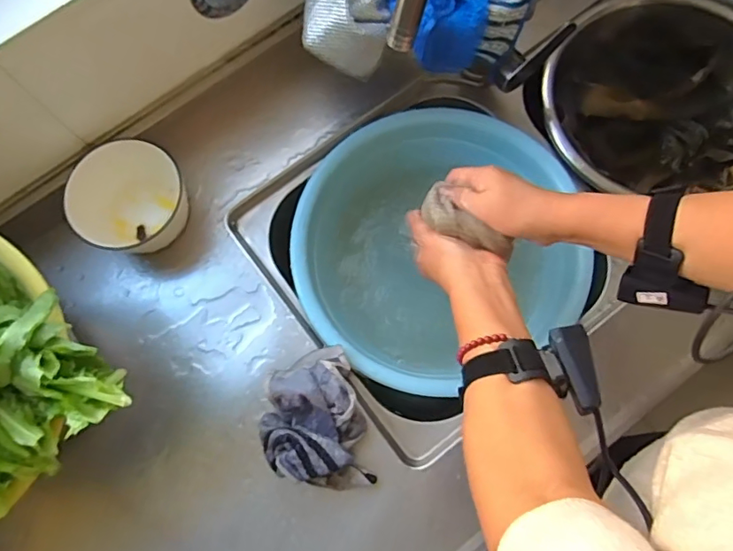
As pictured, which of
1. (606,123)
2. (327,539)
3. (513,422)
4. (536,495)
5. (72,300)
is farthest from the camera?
(606,123)

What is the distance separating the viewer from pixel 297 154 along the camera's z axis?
2.125 ft

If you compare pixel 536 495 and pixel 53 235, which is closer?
pixel 536 495

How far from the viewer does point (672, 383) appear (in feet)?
1.865

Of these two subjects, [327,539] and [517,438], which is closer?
[517,438]

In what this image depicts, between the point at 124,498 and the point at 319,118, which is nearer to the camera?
the point at 124,498

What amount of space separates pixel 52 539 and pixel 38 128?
0.421 meters

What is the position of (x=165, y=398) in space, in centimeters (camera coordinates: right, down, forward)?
(-21.9, 13.4, 57.6)

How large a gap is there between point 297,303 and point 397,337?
13.6 cm

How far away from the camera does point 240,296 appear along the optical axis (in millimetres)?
608

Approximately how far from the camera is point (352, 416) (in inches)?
21.33

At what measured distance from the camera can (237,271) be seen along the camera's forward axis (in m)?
0.618

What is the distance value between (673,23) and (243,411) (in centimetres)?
73.1

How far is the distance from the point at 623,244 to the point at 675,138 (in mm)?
333

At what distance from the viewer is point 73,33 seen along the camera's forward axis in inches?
19.40

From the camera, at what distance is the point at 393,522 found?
0.550m

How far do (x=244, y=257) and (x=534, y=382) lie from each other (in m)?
0.364

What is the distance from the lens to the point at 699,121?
0.707 meters

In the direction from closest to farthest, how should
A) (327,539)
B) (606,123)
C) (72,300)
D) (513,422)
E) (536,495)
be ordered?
1. (536,495)
2. (513,422)
3. (327,539)
4. (72,300)
5. (606,123)

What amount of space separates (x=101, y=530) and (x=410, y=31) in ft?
1.837

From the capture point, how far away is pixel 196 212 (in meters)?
0.644

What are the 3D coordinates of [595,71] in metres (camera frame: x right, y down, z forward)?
(0.316, -0.281, 0.734)

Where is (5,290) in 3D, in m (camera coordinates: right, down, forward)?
(-0.305, 0.013, 0.451)
